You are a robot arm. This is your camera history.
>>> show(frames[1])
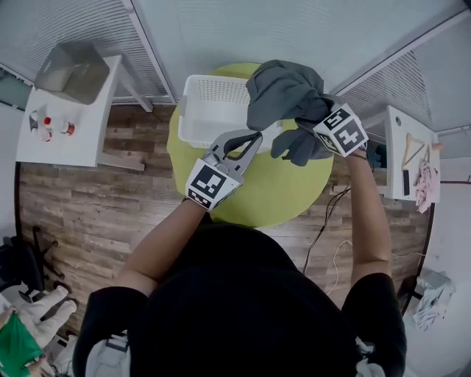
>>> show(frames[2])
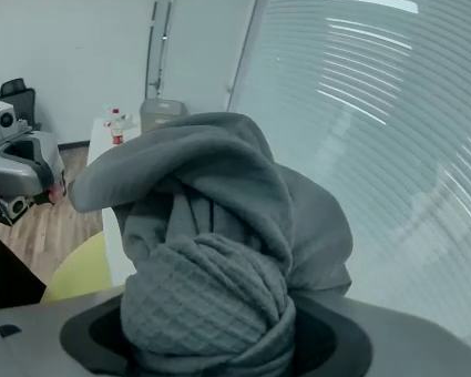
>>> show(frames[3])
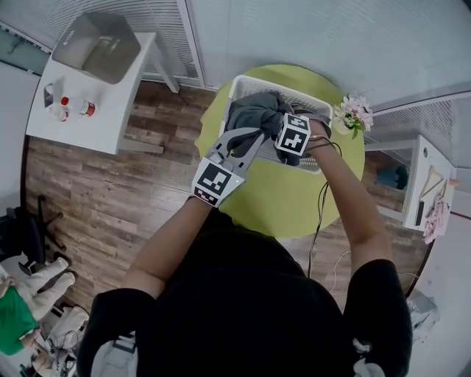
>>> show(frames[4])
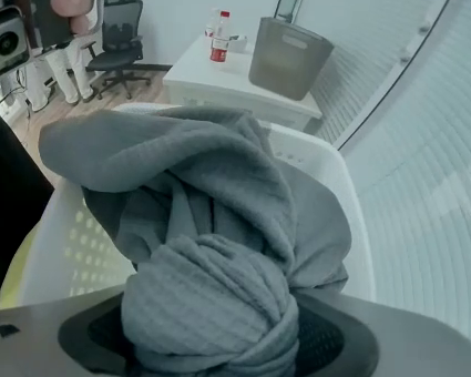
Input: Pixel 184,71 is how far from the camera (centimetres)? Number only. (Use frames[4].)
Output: 54.9
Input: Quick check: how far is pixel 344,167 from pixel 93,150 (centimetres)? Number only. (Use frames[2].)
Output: 109.6
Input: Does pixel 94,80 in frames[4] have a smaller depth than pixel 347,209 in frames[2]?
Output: no
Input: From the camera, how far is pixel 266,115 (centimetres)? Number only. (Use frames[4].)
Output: 63.6
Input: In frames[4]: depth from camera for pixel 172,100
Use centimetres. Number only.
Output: 57.8
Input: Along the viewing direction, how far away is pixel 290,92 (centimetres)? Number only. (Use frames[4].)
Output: 57.1
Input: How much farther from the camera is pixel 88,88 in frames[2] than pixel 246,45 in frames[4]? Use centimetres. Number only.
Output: 61.6
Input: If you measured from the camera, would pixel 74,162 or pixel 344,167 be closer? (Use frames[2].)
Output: pixel 344,167
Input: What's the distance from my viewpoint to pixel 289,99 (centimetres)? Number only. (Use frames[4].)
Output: 59.3
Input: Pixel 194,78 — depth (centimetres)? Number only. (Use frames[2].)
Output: 87.9
